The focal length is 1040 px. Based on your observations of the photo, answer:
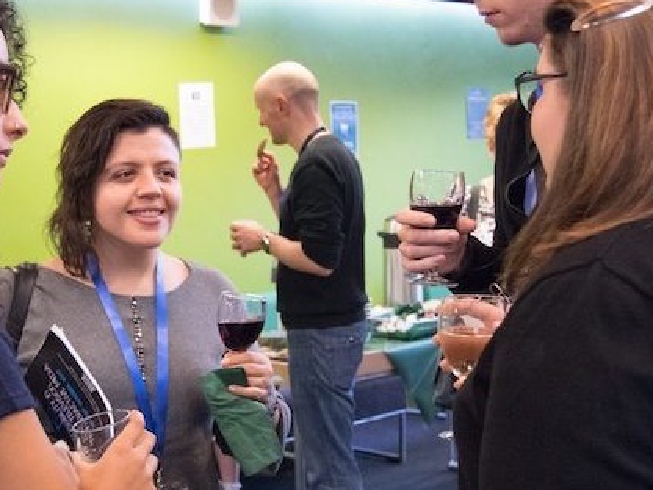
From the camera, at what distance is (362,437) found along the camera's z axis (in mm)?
6865

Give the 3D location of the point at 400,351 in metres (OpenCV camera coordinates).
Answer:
(0.36, 0.52, 5.15)

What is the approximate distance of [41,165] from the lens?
552 cm

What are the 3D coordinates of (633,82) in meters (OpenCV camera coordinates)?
(0.32, -0.17, 1.11)

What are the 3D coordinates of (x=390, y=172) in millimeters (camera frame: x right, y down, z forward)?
(459, -520, 7539)

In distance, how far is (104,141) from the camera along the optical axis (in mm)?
2482

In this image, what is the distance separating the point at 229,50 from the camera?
252 inches

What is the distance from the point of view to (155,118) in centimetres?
257

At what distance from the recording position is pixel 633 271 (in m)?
1.03

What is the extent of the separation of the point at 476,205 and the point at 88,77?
7.39ft

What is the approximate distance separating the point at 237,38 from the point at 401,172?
70.1 inches

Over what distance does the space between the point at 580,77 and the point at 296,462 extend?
11.7 ft

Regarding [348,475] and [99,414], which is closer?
[99,414]

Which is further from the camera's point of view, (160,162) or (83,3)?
(83,3)

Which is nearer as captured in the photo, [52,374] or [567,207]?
[567,207]

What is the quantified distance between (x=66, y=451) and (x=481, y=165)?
7291mm

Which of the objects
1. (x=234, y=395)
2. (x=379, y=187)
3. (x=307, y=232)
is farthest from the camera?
(x=379, y=187)

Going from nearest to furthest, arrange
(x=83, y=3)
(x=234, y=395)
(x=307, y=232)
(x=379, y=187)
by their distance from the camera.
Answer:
(x=234, y=395)
(x=307, y=232)
(x=83, y=3)
(x=379, y=187)

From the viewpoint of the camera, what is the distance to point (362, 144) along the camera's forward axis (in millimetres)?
7301

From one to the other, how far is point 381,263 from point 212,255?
4.74ft

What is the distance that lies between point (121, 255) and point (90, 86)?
11.5 ft

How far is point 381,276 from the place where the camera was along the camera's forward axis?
738 cm

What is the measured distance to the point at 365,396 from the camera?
6139mm
